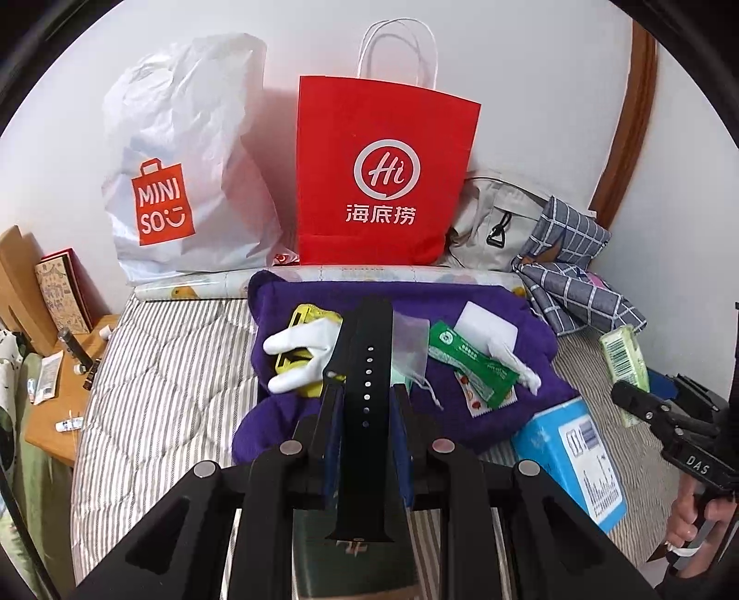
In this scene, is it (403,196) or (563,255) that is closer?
(403,196)

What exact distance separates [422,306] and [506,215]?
0.730 ft

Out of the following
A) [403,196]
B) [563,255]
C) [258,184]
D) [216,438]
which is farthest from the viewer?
[563,255]

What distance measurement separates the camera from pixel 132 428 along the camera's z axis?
0.690ft

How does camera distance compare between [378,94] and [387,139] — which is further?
[387,139]

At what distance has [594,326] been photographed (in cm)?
32.0

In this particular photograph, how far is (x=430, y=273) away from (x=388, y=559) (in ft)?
1.110

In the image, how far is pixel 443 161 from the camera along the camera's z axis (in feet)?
1.051

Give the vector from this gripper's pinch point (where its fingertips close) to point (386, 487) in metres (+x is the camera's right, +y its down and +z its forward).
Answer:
(0.009, 0.035, -0.026)

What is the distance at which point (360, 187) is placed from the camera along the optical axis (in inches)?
13.24

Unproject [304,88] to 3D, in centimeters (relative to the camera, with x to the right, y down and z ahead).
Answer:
(-6.8, -25.9, 23.2)

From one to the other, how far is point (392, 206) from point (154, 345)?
1.191ft

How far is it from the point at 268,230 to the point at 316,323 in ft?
0.636

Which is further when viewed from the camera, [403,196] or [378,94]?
[403,196]

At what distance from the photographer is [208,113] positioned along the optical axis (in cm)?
20.5

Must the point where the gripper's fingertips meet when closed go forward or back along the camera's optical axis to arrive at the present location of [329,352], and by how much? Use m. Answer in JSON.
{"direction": "forward", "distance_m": 0.109}

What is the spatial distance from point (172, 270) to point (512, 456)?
18.44 inches

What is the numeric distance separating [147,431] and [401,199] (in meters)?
0.416

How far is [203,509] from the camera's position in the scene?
0.168ft

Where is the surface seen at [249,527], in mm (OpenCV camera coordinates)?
(-26, 46, 48)

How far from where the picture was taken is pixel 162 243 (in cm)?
27.2

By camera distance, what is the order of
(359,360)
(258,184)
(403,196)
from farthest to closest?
1. (403,196)
2. (258,184)
3. (359,360)

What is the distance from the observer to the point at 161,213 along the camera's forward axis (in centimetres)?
25.0

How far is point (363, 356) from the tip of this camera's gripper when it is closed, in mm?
18

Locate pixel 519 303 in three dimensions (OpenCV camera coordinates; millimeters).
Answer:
(221, -25, 364)

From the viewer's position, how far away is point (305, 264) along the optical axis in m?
0.417

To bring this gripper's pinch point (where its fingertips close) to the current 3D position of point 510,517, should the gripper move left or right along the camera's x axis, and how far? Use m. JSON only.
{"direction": "right", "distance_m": 0.041}
